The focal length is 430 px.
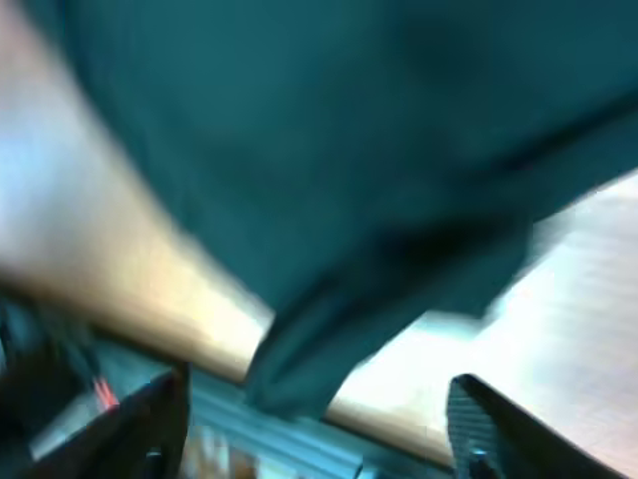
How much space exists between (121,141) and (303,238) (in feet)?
0.385

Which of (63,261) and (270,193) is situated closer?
(270,193)

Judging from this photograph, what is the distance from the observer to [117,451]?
0.209 feet

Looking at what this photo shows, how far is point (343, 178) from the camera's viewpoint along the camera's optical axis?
0.680 feet

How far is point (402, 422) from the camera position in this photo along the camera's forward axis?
0.904 feet

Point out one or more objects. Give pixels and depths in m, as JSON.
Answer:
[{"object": "shirt", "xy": [334, 200], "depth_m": 0.214}]

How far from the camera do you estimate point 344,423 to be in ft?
0.958

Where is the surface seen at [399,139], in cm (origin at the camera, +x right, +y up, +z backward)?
(3.5, 4.4, -19.0)

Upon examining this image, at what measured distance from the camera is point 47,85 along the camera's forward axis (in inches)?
9.43

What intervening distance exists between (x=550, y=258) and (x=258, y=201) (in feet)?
0.476

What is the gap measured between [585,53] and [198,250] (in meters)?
0.213

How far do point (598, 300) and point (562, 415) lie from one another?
3.04 inches

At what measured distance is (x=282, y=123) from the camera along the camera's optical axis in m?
0.206

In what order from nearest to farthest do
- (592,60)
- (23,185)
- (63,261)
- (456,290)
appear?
(592,60) < (456,290) < (23,185) < (63,261)

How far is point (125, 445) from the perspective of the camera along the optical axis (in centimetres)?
6.6

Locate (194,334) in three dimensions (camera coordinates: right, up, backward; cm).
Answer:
(-8.6, -6.6, -29.8)

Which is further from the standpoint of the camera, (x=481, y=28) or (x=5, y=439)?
(x=5, y=439)

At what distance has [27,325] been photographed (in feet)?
0.934
